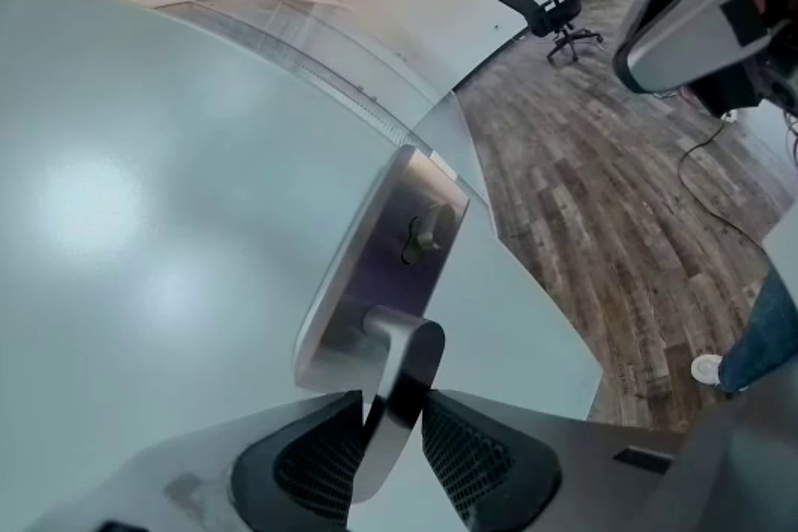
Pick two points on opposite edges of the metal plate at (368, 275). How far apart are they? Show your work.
Actual span ≈ 5.9 cm
Edges: (337, 257), (427, 302)
Apparent span = √((427 − 337)² + (302 − 257)²) = 101 px
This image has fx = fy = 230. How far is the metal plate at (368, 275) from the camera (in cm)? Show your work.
Distance = focal length × actual span / apparent span = 230 × 5.9 / 101 = 13.4 cm
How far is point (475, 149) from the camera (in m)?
2.034
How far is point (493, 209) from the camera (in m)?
1.509
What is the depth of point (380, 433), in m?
0.089
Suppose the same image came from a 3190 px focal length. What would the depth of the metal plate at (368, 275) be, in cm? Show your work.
Distance = focal length × actual span / apparent span = 3190 × 5.9 / 101 = 186.3 cm
